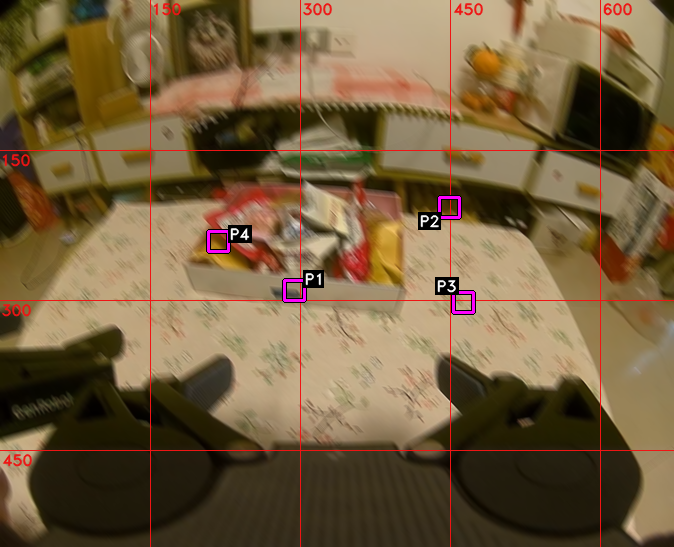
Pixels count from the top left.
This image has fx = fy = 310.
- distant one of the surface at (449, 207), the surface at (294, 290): The surface at (449, 207)
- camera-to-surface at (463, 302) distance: 14.6 inches
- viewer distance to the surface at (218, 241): 14.2 inches
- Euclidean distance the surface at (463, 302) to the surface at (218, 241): 12.2 inches
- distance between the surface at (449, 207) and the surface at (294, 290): 34.8 inches
